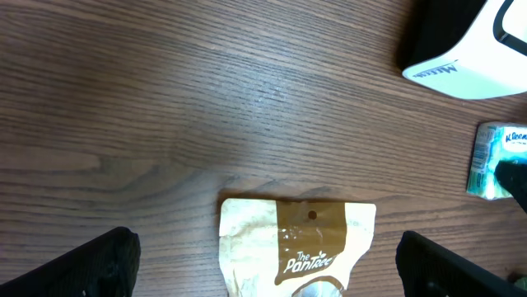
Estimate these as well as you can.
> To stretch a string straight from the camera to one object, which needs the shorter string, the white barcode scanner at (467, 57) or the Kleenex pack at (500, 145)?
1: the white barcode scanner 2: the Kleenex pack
1
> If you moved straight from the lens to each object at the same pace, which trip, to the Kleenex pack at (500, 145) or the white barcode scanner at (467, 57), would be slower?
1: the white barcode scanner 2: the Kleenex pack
2
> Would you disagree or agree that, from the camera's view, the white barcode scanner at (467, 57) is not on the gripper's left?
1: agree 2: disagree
1
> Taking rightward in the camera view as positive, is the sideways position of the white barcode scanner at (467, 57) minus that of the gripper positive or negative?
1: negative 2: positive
2
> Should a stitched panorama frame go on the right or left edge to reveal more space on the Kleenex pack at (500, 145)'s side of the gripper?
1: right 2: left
1
